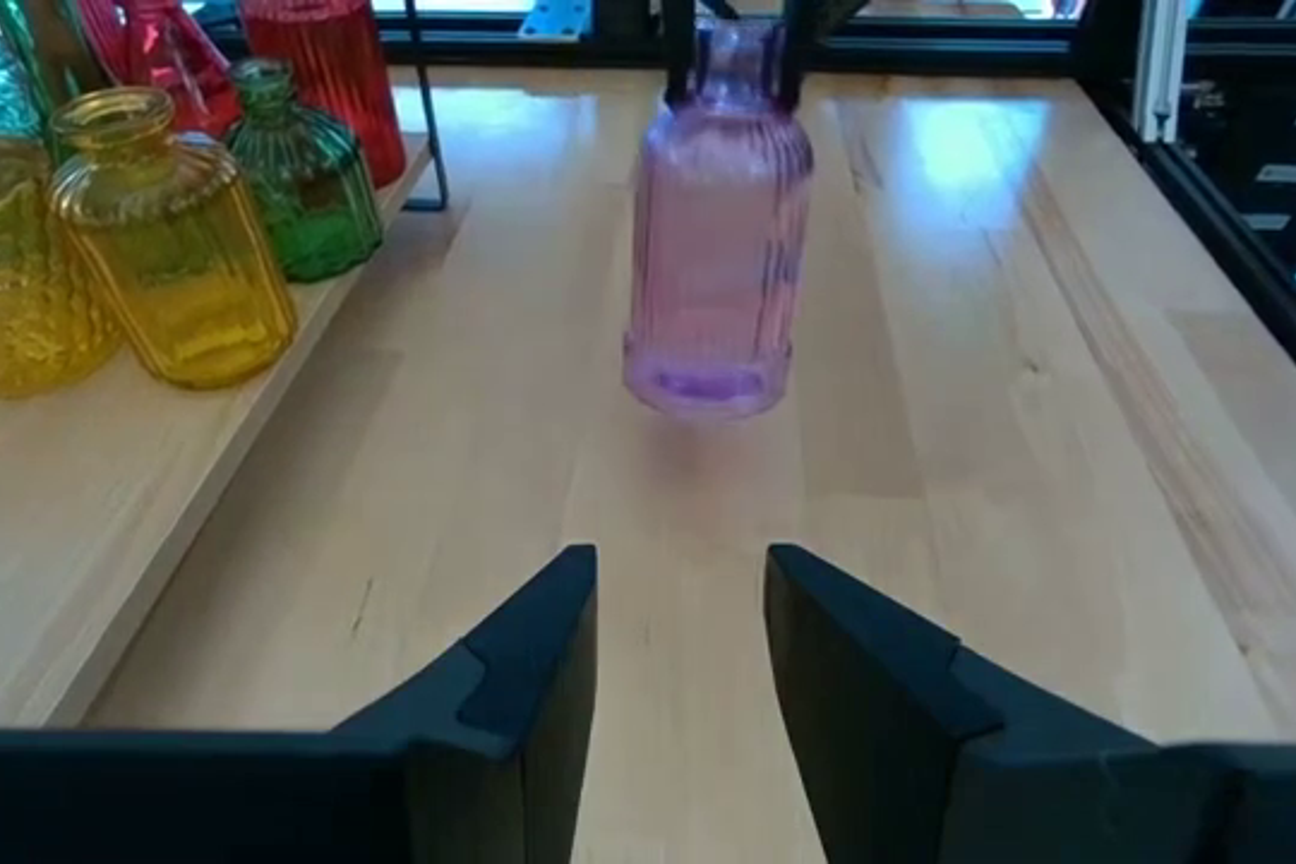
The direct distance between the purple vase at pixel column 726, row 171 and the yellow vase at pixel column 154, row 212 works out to 18.3 centimeters.
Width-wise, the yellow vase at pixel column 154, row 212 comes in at 5.8 centimeters.
